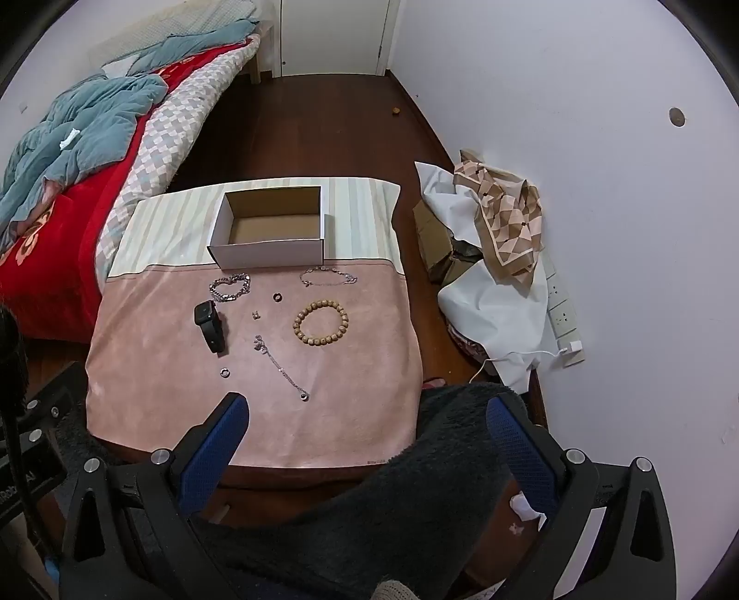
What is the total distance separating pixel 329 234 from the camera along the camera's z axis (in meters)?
0.488

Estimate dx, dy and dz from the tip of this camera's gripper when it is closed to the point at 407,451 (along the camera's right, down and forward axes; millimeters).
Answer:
(49, 135, 194)

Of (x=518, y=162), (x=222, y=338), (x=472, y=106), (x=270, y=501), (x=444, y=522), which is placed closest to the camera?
(x=444, y=522)

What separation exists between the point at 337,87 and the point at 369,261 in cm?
194.7

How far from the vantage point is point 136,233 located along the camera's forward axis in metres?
0.439

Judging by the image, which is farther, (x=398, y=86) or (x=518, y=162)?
(x=398, y=86)

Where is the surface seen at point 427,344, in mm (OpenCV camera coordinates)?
(196, 99, 909)

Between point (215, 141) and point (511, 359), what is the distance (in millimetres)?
1731

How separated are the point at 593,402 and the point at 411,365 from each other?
0.600 m

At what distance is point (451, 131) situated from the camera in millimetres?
1138

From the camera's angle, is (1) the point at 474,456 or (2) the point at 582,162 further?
(2) the point at 582,162

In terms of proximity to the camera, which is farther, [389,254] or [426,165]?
[426,165]

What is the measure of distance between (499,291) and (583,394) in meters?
0.406

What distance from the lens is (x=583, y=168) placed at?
51.0 centimetres

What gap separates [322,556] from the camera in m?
0.236

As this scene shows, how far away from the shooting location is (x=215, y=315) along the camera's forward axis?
36.8cm

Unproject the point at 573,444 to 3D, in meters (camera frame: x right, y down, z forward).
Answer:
(0.630, 0.400, 0.630)

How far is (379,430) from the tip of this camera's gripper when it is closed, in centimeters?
27.1

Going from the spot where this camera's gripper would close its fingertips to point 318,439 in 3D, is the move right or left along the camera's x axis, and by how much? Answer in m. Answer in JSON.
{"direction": "left", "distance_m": 0.067}

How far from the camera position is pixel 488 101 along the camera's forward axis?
79.3 centimetres

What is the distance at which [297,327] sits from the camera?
40.9 cm

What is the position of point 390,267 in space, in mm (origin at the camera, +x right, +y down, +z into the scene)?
(38, -78, 478)

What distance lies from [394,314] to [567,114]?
74.8cm

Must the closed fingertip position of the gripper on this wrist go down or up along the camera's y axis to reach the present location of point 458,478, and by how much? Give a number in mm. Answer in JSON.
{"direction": "down", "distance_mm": 151}

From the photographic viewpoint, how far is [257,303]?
0.420m

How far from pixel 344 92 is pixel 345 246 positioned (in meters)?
1.811

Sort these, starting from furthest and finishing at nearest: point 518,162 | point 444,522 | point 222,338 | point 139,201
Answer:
point 518,162 > point 139,201 > point 222,338 > point 444,522
